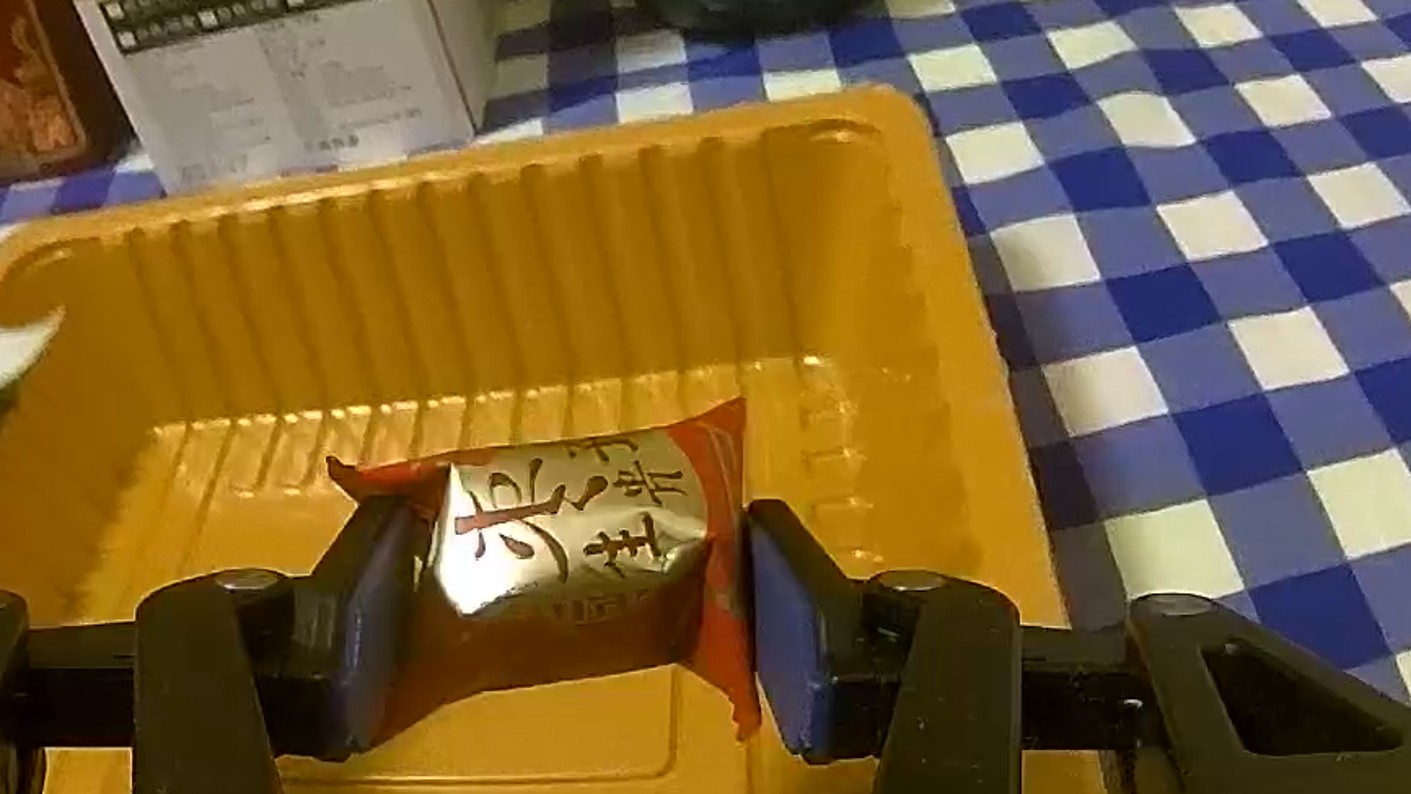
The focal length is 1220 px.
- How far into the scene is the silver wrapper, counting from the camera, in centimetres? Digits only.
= 13.3
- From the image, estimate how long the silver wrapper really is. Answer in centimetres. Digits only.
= 3.1
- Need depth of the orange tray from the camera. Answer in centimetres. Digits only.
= 32.3
